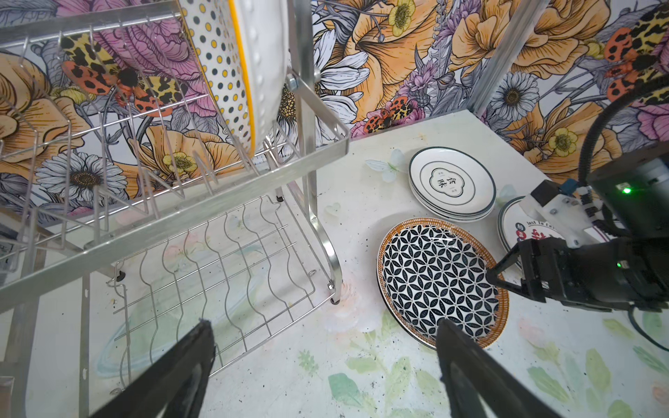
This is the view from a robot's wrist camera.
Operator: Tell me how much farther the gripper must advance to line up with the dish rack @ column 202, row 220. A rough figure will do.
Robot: Looks like 3cm.
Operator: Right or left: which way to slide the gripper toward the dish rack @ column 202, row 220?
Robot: Left, I think.
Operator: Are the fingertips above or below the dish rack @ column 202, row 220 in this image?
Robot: The fingertips appear below the dish rack @ column 202, row 220 in the image.
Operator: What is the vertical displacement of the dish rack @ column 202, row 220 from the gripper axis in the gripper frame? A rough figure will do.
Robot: That's 3cm up, gripper frame.
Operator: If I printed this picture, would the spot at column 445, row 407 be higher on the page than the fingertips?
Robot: No.
